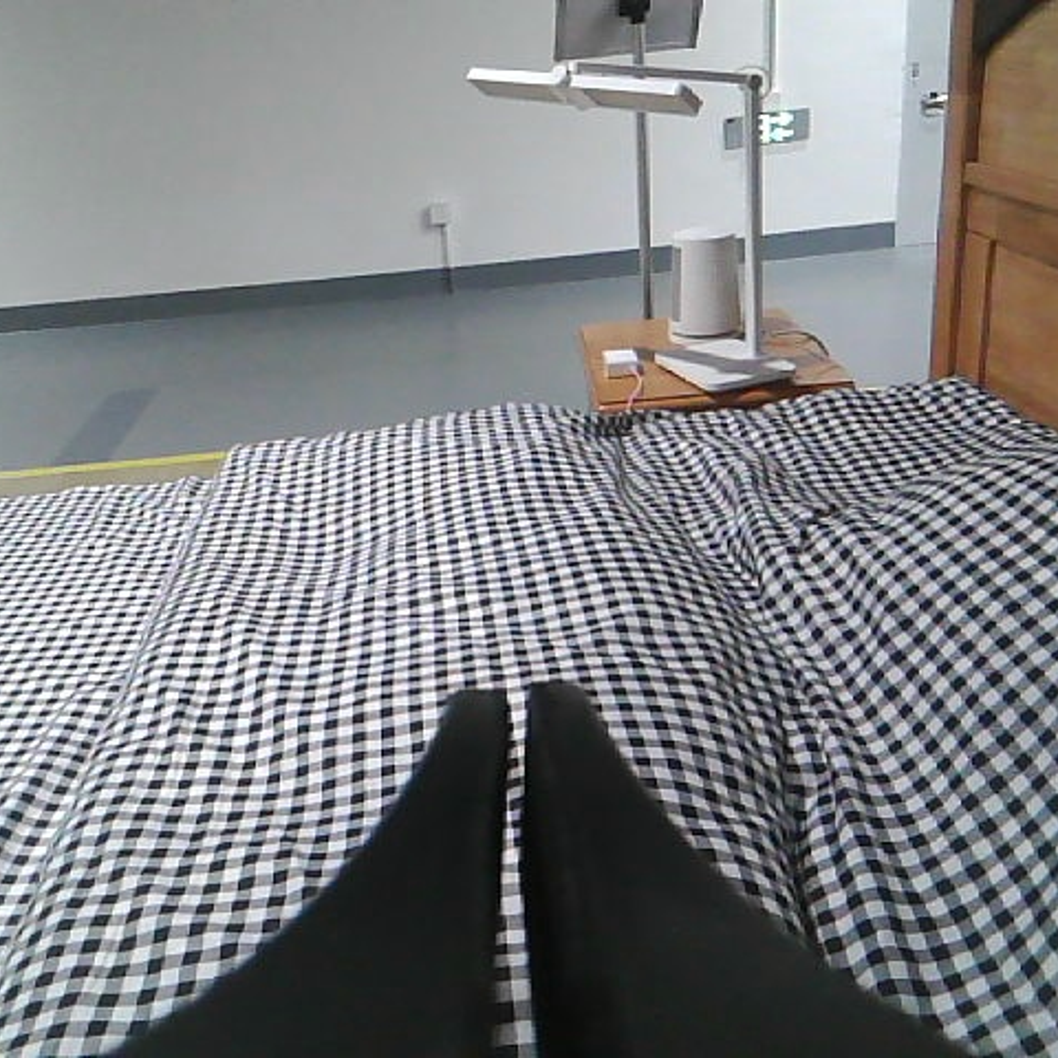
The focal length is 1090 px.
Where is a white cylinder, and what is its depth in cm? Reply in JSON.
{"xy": [706, 309], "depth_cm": 190.2}
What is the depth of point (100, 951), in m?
0.62
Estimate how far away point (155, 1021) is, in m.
0.56
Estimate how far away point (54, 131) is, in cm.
450.2
